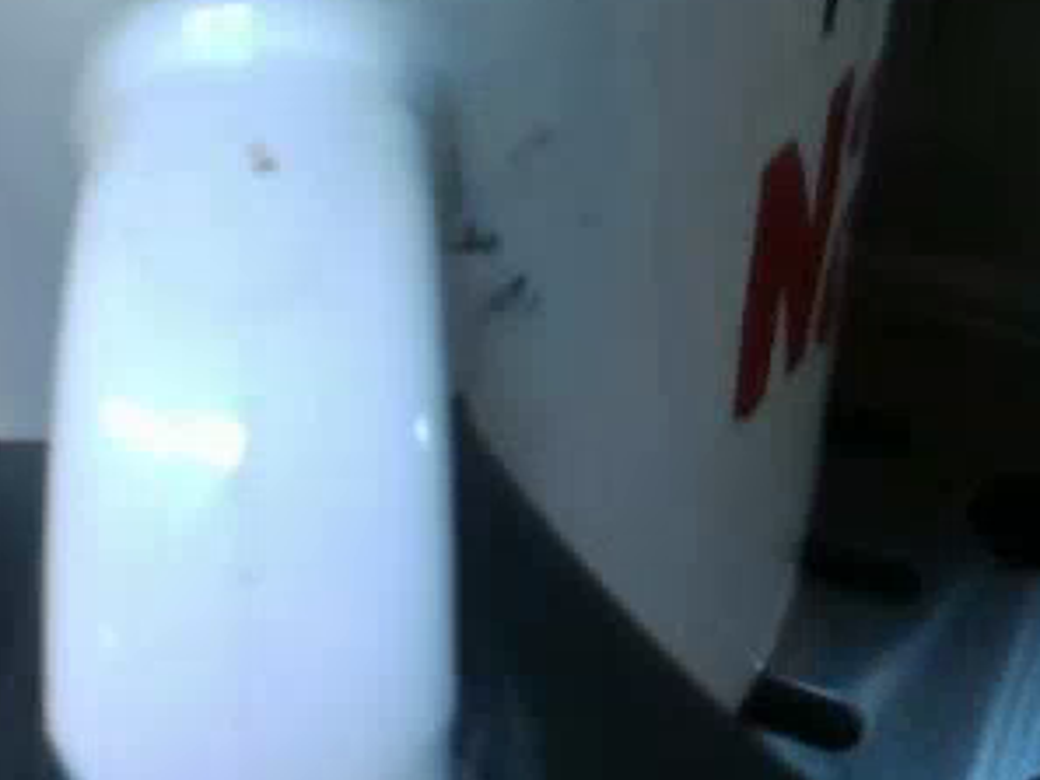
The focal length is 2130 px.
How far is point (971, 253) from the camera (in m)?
0.194
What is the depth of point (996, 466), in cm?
18.3
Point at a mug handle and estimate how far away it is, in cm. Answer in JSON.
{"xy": [253, 669], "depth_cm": 8.3}
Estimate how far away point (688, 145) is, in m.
0.126
